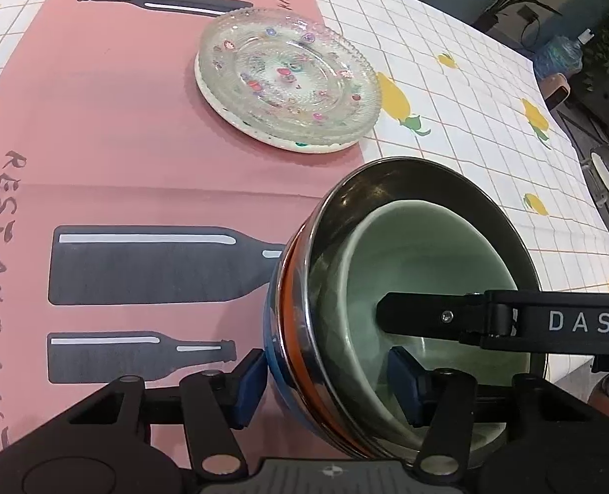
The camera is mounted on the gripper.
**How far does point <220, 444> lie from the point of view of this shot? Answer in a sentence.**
Along the camera's viewing axis, point <220, 444> is 6.6 cm out.

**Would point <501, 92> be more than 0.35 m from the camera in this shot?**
Yes.

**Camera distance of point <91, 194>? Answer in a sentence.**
From the lens, point <91, 194> is about 18.6 cm away.

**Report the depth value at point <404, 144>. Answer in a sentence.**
Point <404, 144> has a depth from the camera of 31.7 cm.

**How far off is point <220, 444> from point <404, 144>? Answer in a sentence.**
A string stretched from point <404, 144> to point <220, 444> would measure 30.3 cm.

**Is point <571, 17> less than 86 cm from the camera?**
No.

